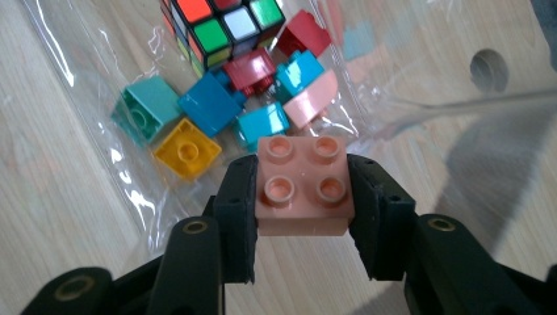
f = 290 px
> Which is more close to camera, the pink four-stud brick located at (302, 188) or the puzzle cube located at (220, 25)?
the pink four-stud brick
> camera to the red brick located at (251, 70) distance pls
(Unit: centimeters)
19.0 centimeters
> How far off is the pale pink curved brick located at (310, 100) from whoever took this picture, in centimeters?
20.0 centimeters
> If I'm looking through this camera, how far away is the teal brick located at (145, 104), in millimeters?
173 millimeters
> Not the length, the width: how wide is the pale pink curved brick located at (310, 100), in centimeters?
1.9 centimeters
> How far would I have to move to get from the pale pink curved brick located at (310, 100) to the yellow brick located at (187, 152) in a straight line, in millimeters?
91 millimeters
